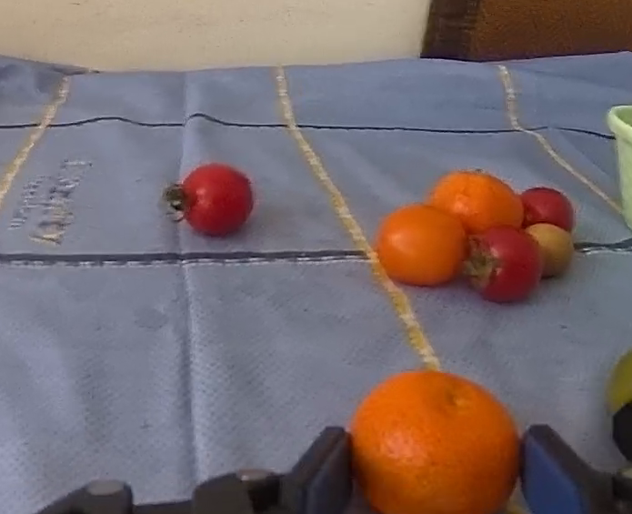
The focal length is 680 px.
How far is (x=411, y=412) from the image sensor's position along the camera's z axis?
13.9 cm

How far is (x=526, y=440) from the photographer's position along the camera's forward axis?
0.440 feet

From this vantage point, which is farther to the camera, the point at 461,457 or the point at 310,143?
the point at 310,143

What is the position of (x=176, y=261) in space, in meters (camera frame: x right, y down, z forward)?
(-0.053, 0.001, 0.252)

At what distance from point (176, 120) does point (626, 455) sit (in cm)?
31.2

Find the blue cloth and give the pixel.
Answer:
(57, 215)

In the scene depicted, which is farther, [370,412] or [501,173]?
[501,173]

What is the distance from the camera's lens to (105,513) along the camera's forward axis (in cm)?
8.7

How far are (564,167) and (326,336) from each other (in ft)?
0.711

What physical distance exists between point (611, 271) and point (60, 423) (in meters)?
0.223

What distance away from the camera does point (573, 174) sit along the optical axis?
36.1 centimetres

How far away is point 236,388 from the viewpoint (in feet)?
0.637

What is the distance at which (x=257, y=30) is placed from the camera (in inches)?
18.87

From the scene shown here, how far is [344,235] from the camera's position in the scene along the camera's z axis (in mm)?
277

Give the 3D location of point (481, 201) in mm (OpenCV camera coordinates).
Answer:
(63, -22, 255)

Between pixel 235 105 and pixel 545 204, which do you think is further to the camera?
pixel 235 105

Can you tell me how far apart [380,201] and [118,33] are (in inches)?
10.55

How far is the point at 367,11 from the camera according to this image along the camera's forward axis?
483 millimetres
